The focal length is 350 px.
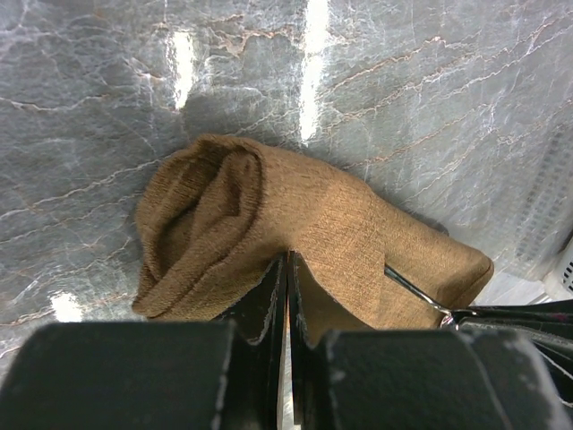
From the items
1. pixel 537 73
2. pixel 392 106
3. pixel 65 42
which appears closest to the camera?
pixel 65 42

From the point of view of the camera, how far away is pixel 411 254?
0.687 feet

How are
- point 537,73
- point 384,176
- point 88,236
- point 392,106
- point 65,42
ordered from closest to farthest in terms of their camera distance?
point 65,42, point 88,236, point 392,106, point 384,176, point 537,73

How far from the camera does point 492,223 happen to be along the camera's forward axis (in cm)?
28.7

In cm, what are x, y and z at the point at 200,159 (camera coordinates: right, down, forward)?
(-3.1, -1.9, 11.8)

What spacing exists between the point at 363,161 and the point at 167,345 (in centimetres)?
14.4

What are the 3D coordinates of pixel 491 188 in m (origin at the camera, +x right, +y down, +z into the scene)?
(0.144, -0.020, 0.251)

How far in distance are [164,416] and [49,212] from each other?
0.10m

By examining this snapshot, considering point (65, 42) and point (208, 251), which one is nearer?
point (65, 42)

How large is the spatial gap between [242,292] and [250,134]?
0.203ft

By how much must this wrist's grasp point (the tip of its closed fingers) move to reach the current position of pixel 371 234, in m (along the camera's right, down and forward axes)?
(0.041, -0.010, 0.027)

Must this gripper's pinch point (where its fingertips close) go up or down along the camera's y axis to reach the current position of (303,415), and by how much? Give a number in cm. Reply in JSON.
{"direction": "down", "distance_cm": 2.1}

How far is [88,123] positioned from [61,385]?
0.283ft

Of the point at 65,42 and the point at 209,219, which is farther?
the point at 209,219

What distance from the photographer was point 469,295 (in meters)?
0.27

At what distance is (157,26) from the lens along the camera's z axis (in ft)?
0.30

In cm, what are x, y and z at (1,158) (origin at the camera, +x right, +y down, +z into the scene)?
(-7.6, -1.5, 9.1)

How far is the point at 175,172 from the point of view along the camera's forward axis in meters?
0.12

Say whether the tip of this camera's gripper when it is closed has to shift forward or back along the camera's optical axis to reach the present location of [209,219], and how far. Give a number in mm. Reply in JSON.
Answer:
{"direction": "back", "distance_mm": 24}

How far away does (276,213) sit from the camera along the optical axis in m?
0.13

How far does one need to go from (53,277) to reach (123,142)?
53 mm

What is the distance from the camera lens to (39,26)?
0.08 m

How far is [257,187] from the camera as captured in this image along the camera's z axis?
12.3 cm

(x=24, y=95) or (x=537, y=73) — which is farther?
(x=537, y=73)

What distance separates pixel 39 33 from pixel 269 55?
0.201ft

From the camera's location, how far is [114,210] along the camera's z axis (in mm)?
114

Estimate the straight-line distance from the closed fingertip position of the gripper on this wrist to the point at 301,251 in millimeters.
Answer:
7
